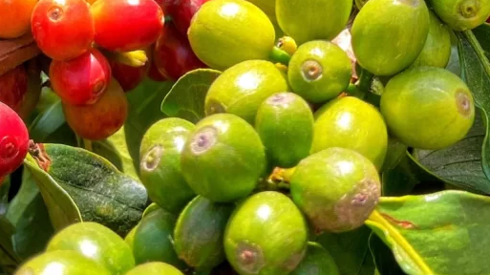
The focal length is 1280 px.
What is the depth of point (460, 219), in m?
0.209
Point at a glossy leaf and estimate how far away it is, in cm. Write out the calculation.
Location: (189, 95)
Opposite edges: (172, 116), (211, 69)
Span in pixels = √((211 - 172)² + (116 - 69)²) = 61 px
Real span ≈ 1.1 cm
Distance from the camera = focal length · real span / span in pixels = 1280 · 1.1 / 61 = 23.1 cm
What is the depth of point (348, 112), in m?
0.202
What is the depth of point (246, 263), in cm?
18.6
